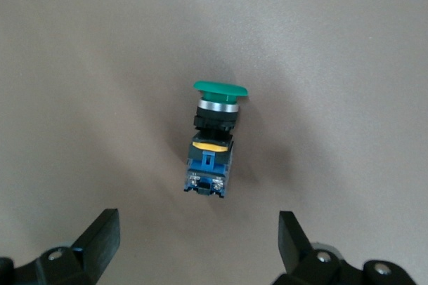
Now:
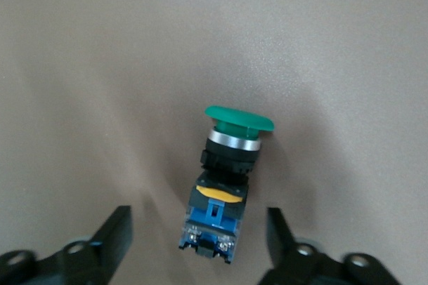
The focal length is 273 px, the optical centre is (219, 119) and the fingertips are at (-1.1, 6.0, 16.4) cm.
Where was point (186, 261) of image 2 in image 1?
[190, 204]
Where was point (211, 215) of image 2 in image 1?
[205, 163]
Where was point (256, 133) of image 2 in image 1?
[234, 99]
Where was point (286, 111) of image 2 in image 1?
[257, 79]
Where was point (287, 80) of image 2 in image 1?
[256, 55]
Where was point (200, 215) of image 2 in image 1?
[197, 164]
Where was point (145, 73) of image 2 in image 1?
[141, 60]
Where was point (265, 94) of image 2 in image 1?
[240, 68]
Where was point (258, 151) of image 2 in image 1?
[237, 113]
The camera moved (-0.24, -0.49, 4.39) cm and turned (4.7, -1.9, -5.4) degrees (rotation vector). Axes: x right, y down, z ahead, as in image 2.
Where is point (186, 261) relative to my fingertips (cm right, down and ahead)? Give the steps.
Match in image 1: (190, 204)
Lens distortion: small
With the camera's turn undone = (190, 204) rotated by (-4.7, 1.9, 5.4) degrees = (189, 226)
Disparity in y = 226 − 261 = -35 px
Pixels from centre = 226 − 119 = 107 px
Depth = (focal length × move down − pixels from centre × move ahead) / disparity = (273 × (-0.49) − 107 × 4.39) / (-35) = (-133.77 − 469.73) / (-35) = -603.5 / (-35) = 17.2 cm
Right of the camera = (x − centre x) × depth / focal length = (186 − 219) × 17.2 / 273 = -2.1 cm
Down from the camera = (y − centre y) × depth / focal length = (261 − 119) × 17.2 / 273 = 8.9 cm
From the fingertips = (right, down, depth) − fingertips = (-2.1, 8.9, 17.2) − (-1.1, 6.0, 16.4) = (-1.0, 2.9, 0.8) cm
If I closed now, would that point be between the fingertips? no
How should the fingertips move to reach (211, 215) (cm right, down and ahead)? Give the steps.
Match in image 1: (205, 163)
Lens distortion: small
With the camera's turn undone = (205, 163) rotated by (-4.7, 1.9, 5.4) degrees = (209, 185)
Disparity in y = 185 − 215 = -30 px
Pixels from centre = 185 − 119 = 66 px
Depth = (focal length × move down − pixels from centre × move ahead) / disparity = (273 × (-0.49) − 66 × 4.39) / (-30) = (-133.77 − 289.74) / (-30) = -423.51 / (-30) = 14.1 cm
Right of the camera = (x − centre x) × depth / focal length = (211 − 219) × 14.1 / 273 = -0.4 cm
Down from the camera = (y − centre y) × depth / focal length = (215 − 119) × 14.1 / 273 = 5.0 cm
From the fingertips = (right, down, depth) − fingertips = (-0.4, 5.0, 14.1) − (-1.1, 6.0, 16.4) = (0.7, -1.0, -2.3) cm
If I closed now, would that point be between the fingertips? maybe
